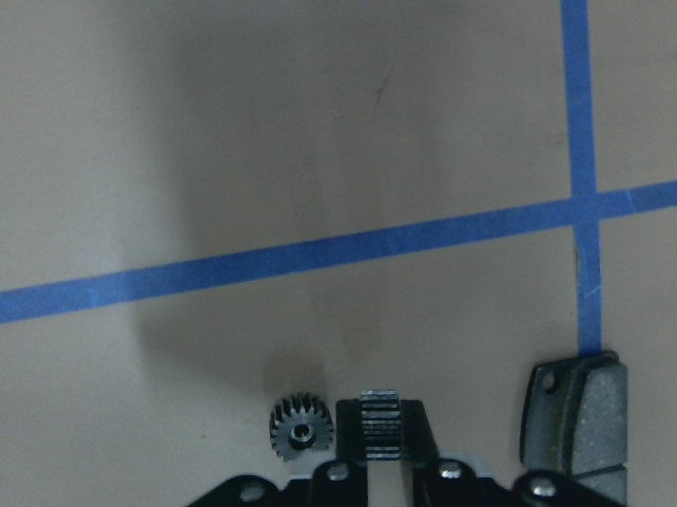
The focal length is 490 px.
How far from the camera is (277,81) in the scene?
15.1 centimetres

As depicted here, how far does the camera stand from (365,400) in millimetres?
154

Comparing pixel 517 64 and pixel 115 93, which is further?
pixel 517 64

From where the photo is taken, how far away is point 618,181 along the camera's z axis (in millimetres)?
180

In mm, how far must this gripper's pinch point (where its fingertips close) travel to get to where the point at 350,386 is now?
20

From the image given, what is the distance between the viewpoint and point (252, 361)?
0.166m

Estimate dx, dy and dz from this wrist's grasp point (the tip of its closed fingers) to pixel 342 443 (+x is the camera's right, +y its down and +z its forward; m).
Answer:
(-0.012, -0.008, -0.030)

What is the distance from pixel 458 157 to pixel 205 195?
0.085 metres

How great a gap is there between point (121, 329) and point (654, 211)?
19.5 centimetres

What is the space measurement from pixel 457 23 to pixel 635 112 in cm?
7.4

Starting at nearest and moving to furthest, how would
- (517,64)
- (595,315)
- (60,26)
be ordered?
(60,26), (517,64), (595,315)

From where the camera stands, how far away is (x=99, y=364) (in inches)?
6.13

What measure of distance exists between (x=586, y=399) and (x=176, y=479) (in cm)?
14.9

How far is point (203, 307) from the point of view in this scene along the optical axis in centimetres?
15.9

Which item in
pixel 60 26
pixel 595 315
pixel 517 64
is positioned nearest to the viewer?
pixel 60 26

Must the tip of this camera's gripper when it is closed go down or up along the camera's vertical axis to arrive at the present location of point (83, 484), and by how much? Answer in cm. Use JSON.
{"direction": "down", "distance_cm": 1.8}

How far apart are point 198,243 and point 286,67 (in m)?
0.061

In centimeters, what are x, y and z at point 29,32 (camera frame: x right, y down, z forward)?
(-8.8, -6.2, 13.6)

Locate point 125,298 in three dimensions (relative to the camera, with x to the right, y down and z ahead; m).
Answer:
(-0.068, 0.014, 0.154)

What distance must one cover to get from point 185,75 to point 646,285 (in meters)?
0.183

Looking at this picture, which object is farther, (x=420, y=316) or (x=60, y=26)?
(x=420, y=316)

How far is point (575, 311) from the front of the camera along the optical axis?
0.186 meters

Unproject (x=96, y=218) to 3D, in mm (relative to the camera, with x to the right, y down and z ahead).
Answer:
(-75, -10, 148)

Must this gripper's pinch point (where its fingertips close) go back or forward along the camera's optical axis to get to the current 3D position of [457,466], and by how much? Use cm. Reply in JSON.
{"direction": "back", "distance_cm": 4.7}

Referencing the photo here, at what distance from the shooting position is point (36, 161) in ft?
0.467

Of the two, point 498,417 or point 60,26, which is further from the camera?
point 498,417

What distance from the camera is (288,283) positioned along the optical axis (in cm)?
16.3
